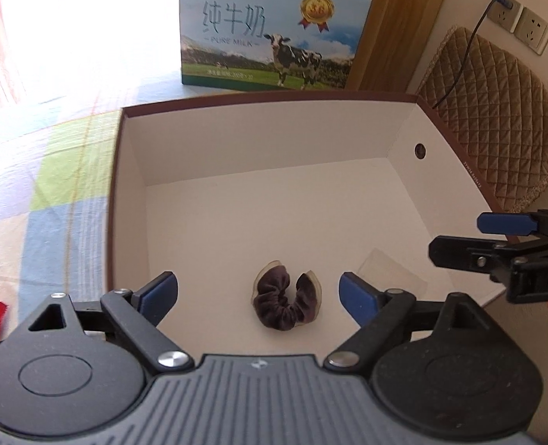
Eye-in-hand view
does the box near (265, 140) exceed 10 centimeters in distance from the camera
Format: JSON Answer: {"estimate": true}
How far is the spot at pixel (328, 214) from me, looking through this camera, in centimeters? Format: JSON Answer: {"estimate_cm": 34.3}
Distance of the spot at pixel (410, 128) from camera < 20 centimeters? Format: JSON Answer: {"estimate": false}
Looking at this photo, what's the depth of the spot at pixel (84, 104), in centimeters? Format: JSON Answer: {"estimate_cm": 39.6}
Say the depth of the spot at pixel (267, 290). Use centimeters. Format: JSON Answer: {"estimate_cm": 25.1}
